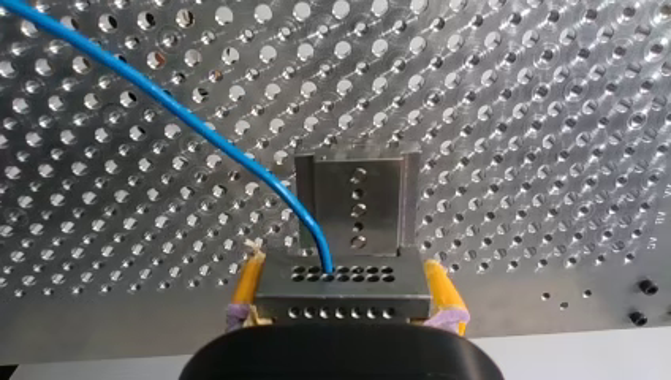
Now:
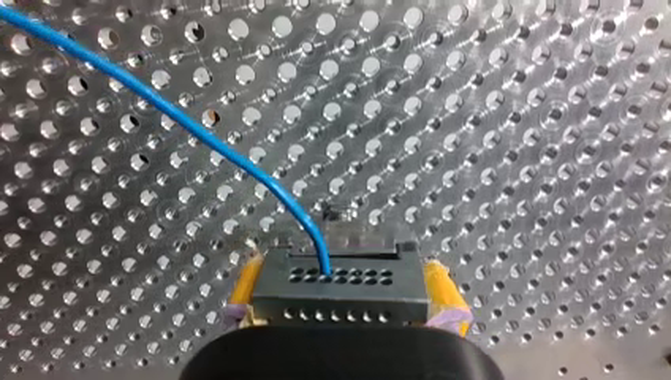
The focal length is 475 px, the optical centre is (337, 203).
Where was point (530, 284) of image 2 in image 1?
[519, 214]
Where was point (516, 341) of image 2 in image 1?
[504, 267]
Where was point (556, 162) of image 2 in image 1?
[546, 99]
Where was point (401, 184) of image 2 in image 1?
[404, 120]
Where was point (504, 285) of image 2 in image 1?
[494, 216]
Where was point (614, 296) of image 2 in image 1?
[595, 227]
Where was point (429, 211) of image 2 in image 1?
[429, 146]
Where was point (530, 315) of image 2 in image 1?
[518, 244]
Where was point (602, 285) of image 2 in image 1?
[584, 216]
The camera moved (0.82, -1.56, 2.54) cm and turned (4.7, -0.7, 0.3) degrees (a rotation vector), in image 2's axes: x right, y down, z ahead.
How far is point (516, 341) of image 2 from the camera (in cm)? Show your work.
Match in image 1: (504, 267)
Lens distortion: small
With the camera's turn undone = (504, 267) rotated by (-4.7, 0.7, -0.3) degrees = (513, 307)
Parallax in y = 307 - 341 = -34 px
Pixels from centre = 307 - 203 = 104 px
Depth = (focal length * move down - pixels from centre * move ahead) / parallax = (475 * (-1.56) - 104 * 2.54) / (-34) = (-741 - 264.16) / (-34) = -1005.16 / (-34) = 29.6 cm
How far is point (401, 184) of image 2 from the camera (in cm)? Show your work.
Match in image 1: (404, 120)
Lens distortion: small
With the camera's turn undone = (404, 120) rotated by (-4.7, 0.7, -0.3) degrees = (409, 159)
Parallax in y = 159 - 184 = -25 px
Pixels from centre = 159 - 203 = -44 px
Depth = (focal length * move down - pixels from centre * move ahead) / parallax = (475 * (-1.56) - (-44) * 2.54) / (-25) = (-741 - (-111.76)) / (-25) = -629.24 / (-25) = 25.2 cm
